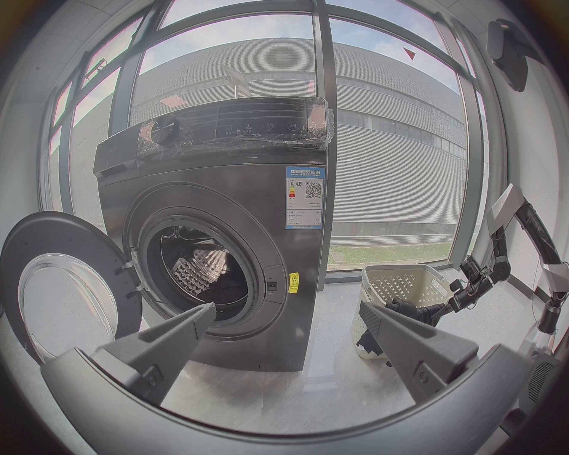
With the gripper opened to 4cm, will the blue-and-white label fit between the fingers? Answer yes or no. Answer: No.
